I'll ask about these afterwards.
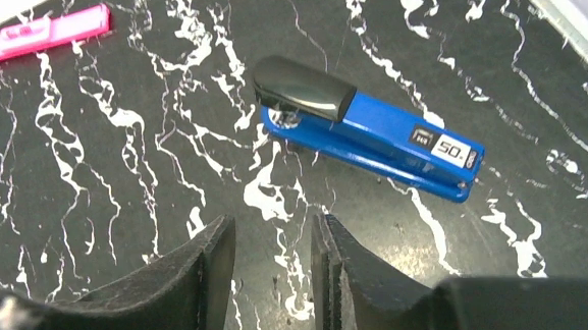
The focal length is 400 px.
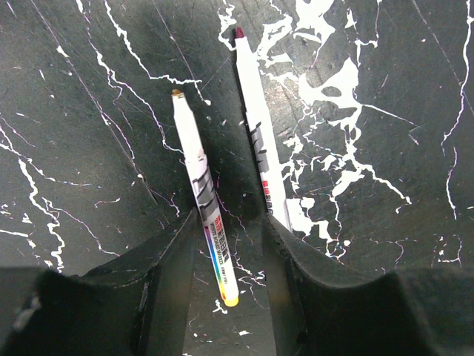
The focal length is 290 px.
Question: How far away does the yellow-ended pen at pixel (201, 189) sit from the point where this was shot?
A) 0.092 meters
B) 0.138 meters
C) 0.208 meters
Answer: B

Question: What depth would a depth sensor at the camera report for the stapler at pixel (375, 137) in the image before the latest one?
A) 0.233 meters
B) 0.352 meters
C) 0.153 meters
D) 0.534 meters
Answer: A

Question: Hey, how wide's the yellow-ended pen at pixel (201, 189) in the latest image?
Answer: 0.010 meters

